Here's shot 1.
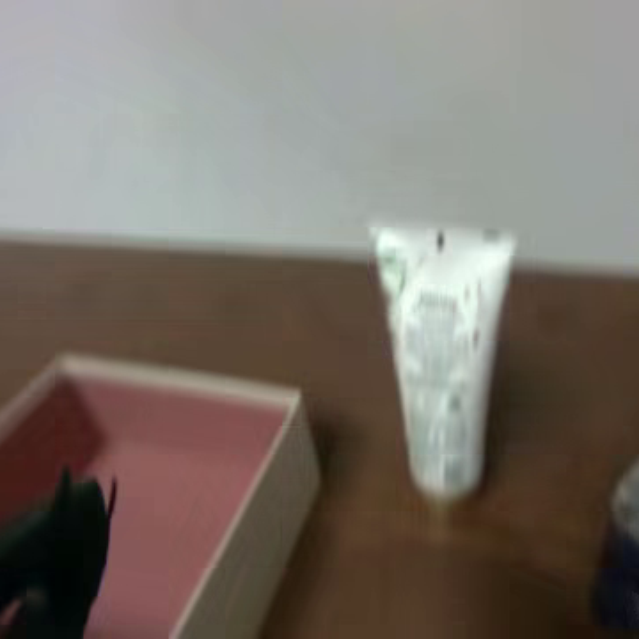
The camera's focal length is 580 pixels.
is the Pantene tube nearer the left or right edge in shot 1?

Right

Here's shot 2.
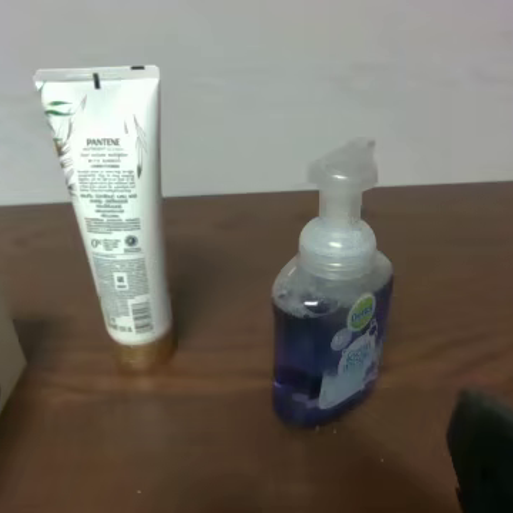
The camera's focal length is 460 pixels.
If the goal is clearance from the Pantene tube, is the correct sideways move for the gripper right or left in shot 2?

Right

